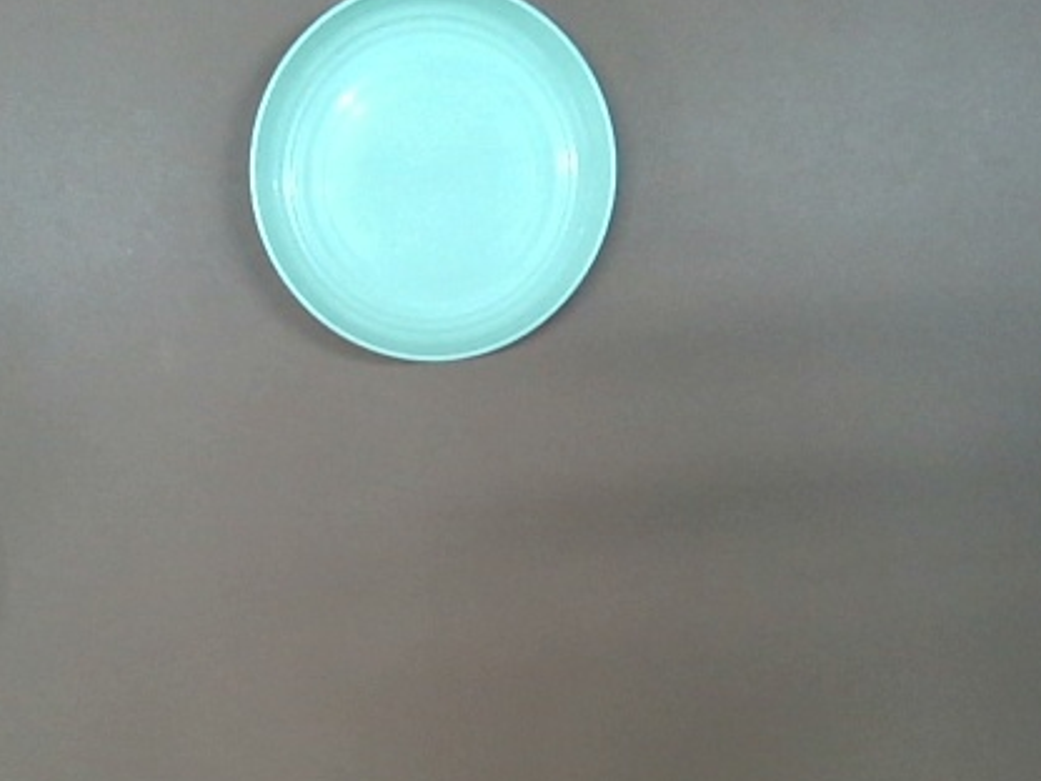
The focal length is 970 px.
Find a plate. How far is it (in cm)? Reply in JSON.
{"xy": [434, 133], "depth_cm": 53.7}
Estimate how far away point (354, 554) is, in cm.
59.6
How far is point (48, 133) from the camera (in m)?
0.530
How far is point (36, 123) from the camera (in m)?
0.529
